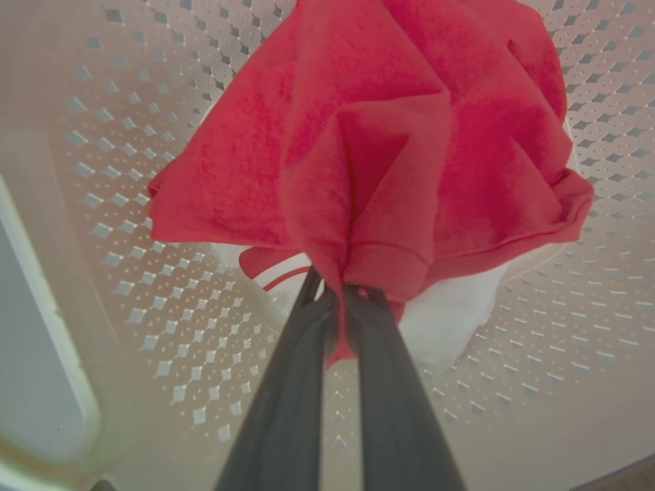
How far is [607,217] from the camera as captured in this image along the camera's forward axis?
0.733 ft

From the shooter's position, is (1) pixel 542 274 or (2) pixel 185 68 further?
(1) pixel 542 274

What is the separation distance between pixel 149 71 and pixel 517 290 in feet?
0.84

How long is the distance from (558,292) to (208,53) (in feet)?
0.83

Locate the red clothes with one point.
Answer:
(391, 137)

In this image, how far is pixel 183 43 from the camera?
166mm

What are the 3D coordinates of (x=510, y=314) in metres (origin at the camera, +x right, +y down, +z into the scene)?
(0.118, 0.045, 0.212)

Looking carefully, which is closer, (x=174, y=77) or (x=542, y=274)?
(x=174, y=77)

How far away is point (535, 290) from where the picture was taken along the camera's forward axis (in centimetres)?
22.3

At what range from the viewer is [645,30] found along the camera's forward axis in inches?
6.40

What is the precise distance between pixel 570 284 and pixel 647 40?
14.8cm

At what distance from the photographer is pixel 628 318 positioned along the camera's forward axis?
6.59 inches

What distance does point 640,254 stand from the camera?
7.53 inches

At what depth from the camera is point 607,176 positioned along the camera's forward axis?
21.9 cm

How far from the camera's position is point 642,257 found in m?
0.19

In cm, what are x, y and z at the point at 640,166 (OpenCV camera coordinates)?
(19.7, -5.0, 19.4)

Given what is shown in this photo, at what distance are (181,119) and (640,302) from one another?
0.27m
